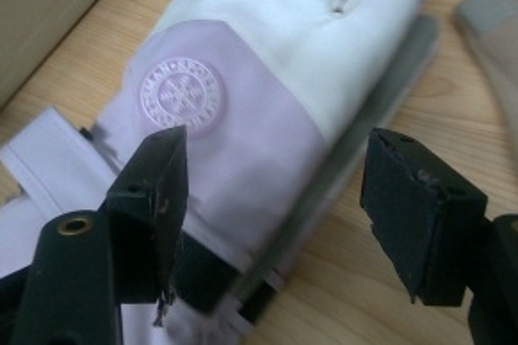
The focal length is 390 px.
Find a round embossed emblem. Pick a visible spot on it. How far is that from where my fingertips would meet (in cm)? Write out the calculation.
Where the fingertips would meet: pixel (268, 162), depth ≈ 11.2 cm
Round embossed emblem: pixel (182, 93), depth ≈ 11.6 cm
Forward = object depth - fingertip depth = 11.6 - 11.2 = 0.4 cm
Right of the fingertips ≈ -2.5 cm
Down from the fingertips ≈ -2.1 cm
Distance = √(forward² + right² + down²) = √(0.4² + (-2.5)² + (-2.1)²) = 3.3 cm
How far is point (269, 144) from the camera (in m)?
0.11
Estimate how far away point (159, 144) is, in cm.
8.7
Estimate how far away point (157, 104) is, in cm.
11.8
